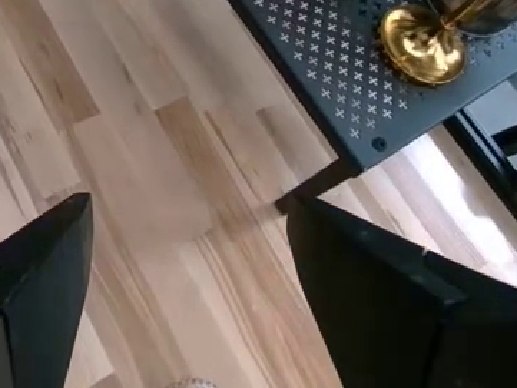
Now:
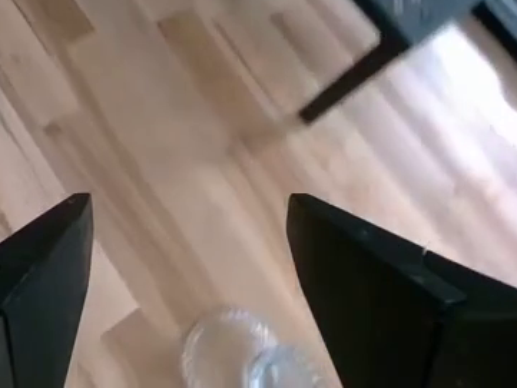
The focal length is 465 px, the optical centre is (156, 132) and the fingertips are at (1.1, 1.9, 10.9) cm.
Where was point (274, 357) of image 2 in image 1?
out of view
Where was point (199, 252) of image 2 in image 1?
[174, 326]
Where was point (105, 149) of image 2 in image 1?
[99, 223]
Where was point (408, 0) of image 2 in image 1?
[364, 127]
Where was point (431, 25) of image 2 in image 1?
[388, 149]
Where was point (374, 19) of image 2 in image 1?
[331, 141]
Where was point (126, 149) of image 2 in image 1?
[118, 225]
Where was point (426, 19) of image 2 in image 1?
[380, 145]
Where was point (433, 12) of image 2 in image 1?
[387, 138]
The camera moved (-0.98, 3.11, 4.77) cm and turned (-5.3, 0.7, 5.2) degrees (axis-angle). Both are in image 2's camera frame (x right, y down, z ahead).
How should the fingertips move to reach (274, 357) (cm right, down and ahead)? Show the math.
Same point in image 1: out of view, so can't triangulate
Depth by eye ≈ 24.0 cm
Right of the camera = (x − centre x) × depth ÷ focal length = (274 − 156) × 24.0 ÷ 465 = 6.1 cm
Down from the camera = (y − centre y) × depth ÷ focal length = (357 − 132) × 24.0 ÷ 465 = 11.6 cm
Offset = (right, down, depth) − fingertips = (6.1, 11.6, 24.0) − (1.1, 1.9, 10.9) = (5.0, 9.7, 13.1) cm
Would closing now pinch that exact spot? no
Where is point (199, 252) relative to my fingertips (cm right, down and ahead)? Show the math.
Same point in image 1: (174, 326)
Lens distortion: small
Corrected for the turn = (174, 326) rotated by (5.3, -0.7, -5.2) degrees = (183, 275)
Parallax in y = 275 − 252 = 23 px
Pixels from centre = 275 − 132 = 143 px
Depth = (focal length × move down − pixels from centre × move ahead) ÷ parallax = (465 × 3.11 − 143 × 4.77) ÷ 23 = (1446.15 − 682.11) ÷ 23 = 764.04 ÷ 23 = 33.2 cm
Right of the camera = (x − centre x) × depth ÷ focal length = (199 − 156) × 33.2 ÷ 465 = 3.1 cm
Down from the camera = (y − centre y) × depth ÷ focal length = (252 − 132) × 33.2 ÷ 465 = 8.6 cm
Offset = (right, down, depth) − fingertips = (3.1, 8.6, 33.2) − (1.1, 1.9, 10.9) = (2.0, 6.7, 22.3) cm
Would closing now pinch that exact spot? no
